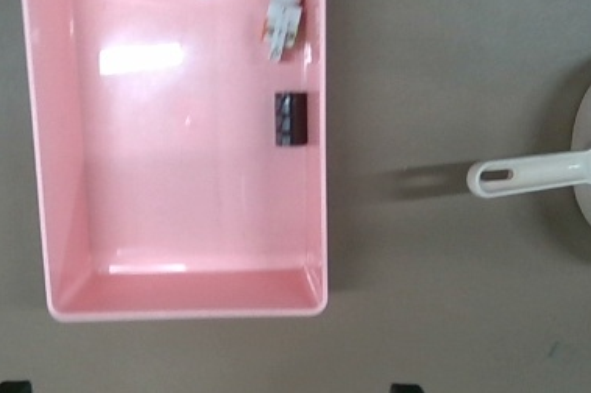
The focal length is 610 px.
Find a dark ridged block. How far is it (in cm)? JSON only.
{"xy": [290, 117], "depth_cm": 56.5}
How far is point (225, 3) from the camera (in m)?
0.575
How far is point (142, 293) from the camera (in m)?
0.553
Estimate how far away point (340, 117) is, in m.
0.592
